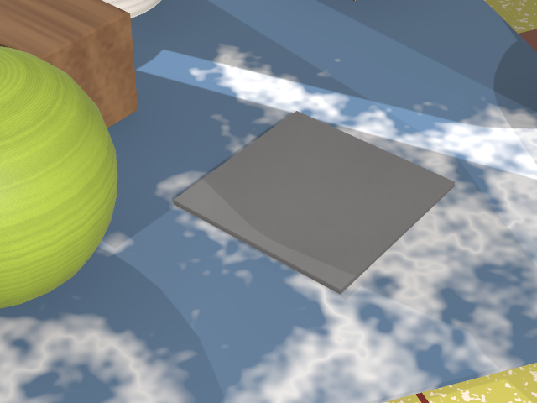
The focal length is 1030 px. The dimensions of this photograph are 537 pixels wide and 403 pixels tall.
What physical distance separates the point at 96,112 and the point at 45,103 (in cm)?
2.2

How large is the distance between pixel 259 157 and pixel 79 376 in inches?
4.46

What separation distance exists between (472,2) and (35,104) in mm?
251

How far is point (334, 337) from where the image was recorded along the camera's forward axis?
1.004ft

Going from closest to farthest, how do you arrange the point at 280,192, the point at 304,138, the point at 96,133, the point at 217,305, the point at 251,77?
1. the point at 96,133
2. the point at 217,305
3. the point at 280,192
4. the point at 304,138
5. the point at 251,77

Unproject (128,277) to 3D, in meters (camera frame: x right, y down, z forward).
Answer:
(-0.044, 0.024, 0.324)

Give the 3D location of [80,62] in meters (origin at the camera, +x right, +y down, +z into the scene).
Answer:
(-0.065, -0.048, 0.359)

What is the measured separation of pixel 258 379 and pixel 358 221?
0.246 ft

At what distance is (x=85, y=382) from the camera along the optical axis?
291 millimetres

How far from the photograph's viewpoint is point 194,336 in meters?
0.305

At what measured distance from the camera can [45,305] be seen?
31.5cm

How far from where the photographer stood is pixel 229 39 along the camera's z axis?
1.439 ft

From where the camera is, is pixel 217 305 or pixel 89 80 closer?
pixel 217 305

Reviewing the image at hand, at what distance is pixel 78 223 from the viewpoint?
28.5 cm

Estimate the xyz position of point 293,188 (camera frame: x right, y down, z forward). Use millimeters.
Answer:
(9, -4, 357)

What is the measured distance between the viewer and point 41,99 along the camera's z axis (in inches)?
11.05

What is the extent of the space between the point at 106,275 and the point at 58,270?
0.120 ft

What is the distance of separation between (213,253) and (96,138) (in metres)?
0.063

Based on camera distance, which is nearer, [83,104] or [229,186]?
[83,104]

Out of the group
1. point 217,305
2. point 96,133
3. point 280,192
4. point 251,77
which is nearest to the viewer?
point 96,133

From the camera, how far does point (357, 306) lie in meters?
0.316

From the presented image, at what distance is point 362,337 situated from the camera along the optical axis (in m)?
0.306

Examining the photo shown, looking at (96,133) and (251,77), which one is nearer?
(96,133)
